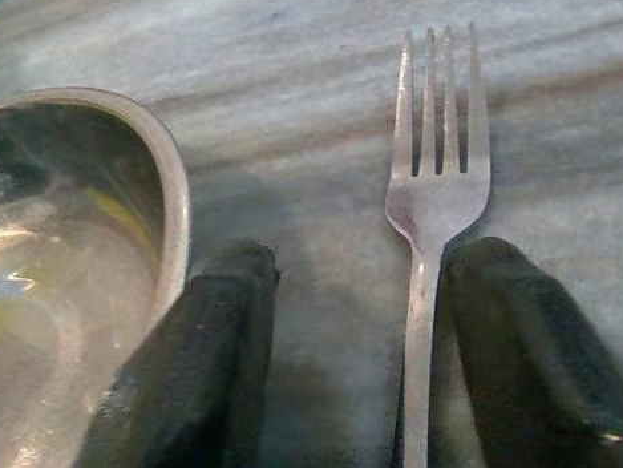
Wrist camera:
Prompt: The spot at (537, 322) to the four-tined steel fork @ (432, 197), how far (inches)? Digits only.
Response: 1.9

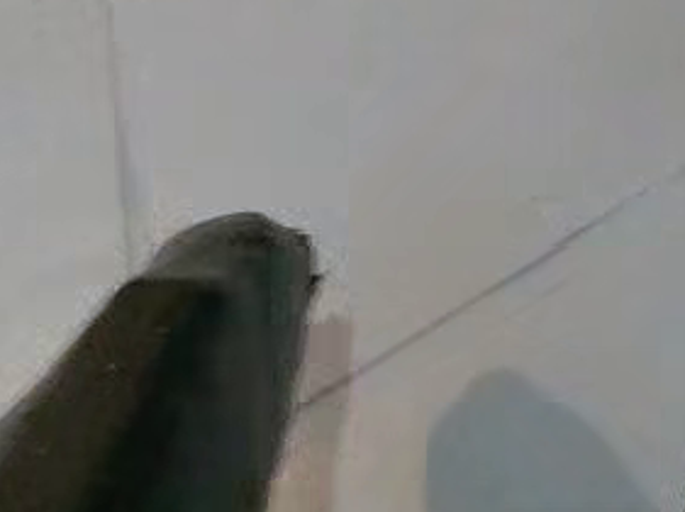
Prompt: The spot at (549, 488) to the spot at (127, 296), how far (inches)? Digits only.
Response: 1.9

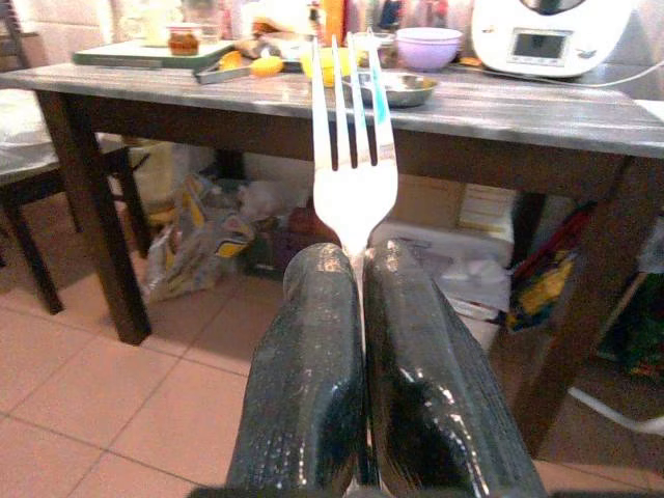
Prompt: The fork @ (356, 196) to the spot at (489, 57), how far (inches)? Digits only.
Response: 36.3

